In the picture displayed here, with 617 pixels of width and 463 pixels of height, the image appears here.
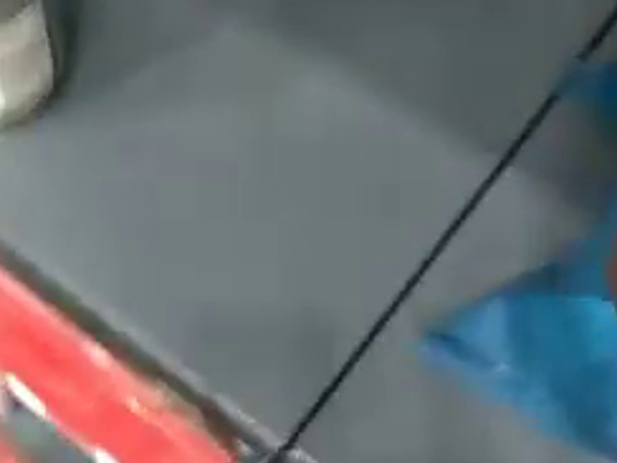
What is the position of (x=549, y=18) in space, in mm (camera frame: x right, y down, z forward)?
(99, -88, 356)

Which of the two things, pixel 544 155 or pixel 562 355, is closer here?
pixel 562 355

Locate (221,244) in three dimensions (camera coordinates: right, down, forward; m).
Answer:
(-0.030, 0.004, 0.277)

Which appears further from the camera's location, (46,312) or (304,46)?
(304,46)

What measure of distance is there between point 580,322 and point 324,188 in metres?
0.100

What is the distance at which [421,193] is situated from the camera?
0.300 meters

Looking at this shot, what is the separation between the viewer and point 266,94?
1.029 feet

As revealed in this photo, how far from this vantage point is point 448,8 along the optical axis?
1.153ft

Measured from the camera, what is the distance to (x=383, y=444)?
0.817 feet

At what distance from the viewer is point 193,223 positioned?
279mm

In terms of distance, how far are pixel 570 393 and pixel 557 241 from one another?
68 millimetres

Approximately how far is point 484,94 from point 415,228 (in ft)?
0.232

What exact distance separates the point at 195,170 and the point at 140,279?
0.157 ft

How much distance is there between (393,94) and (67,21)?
0.130 metres

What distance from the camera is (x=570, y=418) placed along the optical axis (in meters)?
0.249

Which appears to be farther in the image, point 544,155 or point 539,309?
point 544,155

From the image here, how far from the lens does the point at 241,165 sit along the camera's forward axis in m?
0.295

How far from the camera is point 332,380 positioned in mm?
258

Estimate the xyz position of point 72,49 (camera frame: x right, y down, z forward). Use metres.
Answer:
(-0.091, -0.070, 0.313)

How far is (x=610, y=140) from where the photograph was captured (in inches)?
12.72

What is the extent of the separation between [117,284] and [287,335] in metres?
0.057
